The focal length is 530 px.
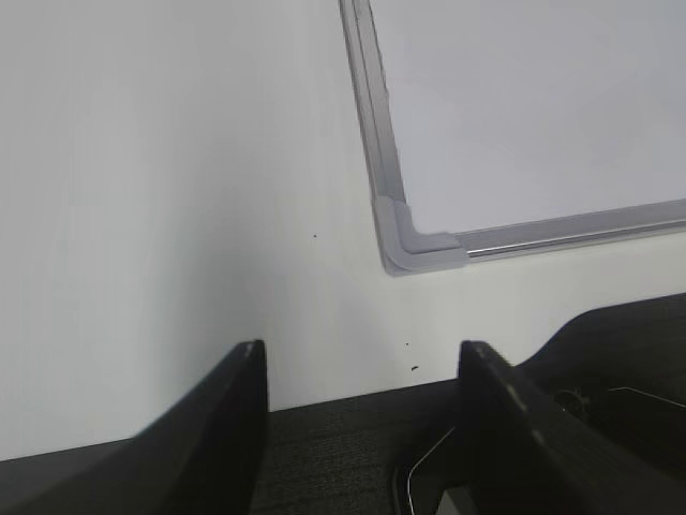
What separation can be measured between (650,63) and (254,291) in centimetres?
29.6

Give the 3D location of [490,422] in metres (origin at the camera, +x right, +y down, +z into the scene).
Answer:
(0.026, 0.033, 0.095)

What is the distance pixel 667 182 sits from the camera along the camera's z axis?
33.1 centimetres

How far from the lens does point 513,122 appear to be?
1.126ft

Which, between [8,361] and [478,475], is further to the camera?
[8,361]

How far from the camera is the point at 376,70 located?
1.163 ft

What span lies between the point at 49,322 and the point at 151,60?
0.18m

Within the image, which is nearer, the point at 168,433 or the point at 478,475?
the point at 168,433

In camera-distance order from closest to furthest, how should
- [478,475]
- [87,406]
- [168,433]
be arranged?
[168,433] → [478,475] → [87,406]

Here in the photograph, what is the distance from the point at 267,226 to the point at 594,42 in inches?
9.77

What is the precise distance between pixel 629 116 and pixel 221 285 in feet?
0.92

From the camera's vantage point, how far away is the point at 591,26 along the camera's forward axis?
356 mm

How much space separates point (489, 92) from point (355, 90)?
0.09 meters

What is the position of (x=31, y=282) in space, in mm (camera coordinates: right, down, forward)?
(-195, 27, 333)

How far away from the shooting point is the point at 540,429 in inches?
3.17

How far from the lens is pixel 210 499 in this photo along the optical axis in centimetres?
8.0

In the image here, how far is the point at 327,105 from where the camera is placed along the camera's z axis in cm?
35.4

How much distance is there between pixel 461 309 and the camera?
320 millimetres

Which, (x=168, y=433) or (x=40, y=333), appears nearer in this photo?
(x=168, y=433)

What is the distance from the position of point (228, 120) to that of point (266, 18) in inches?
3.13

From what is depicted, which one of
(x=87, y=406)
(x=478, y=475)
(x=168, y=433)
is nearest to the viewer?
(x=168, y=433)

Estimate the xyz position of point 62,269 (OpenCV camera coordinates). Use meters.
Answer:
(-0.176, 0.019, 0.334)

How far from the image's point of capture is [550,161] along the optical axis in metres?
0.34
